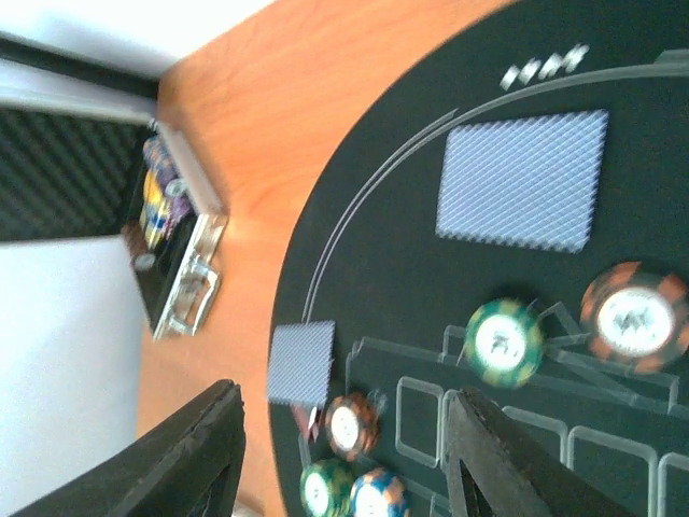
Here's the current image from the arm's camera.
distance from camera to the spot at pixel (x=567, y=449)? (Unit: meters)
0.201 meters
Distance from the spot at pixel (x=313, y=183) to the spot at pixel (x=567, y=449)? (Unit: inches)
10.1 inches
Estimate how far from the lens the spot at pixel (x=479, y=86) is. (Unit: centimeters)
24.2 centimeters
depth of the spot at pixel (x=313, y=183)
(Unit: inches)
14.0 inches
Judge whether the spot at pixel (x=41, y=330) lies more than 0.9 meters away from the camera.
no
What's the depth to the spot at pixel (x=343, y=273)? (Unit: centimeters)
32.2 centimeters
